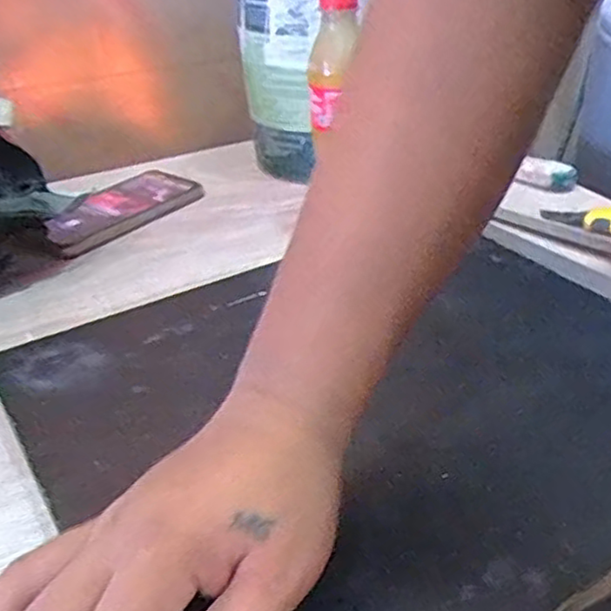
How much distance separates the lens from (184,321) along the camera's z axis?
0.477 meters

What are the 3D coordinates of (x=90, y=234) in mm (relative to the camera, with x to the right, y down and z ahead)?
(-186, -59, 629)

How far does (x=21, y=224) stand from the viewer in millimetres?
554

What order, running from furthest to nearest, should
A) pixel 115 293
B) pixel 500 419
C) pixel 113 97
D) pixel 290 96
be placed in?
pixel 113 97 → pixel 290 96 → pixel 115 293 → pixel 500 419

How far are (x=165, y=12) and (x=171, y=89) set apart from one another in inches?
4.43

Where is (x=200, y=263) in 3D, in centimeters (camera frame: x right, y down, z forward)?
(-8.7, -3.3, 59.1)

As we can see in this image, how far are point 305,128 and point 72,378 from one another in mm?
367

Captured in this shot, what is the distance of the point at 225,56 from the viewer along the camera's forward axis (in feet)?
2.934

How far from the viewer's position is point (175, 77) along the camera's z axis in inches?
33.82

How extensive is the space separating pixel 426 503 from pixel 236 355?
169mm

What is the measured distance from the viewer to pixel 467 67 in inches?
11.02

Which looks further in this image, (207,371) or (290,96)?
(290,96)

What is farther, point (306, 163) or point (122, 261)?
point (306, 163)

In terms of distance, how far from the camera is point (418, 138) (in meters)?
0.280

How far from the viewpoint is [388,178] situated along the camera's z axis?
0.921ft

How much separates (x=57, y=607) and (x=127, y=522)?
36 millimetres

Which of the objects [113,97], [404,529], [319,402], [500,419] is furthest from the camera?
[113,97]

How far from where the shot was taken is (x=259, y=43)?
66.1 centimetres

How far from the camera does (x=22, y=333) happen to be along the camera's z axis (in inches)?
20.52

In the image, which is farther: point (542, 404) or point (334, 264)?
point (542, 404)

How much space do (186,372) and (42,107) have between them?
0.475 metres

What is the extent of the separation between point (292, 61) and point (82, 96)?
0.267 metres

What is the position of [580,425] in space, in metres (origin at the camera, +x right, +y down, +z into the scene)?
(0.158, 0.069, 0.374)
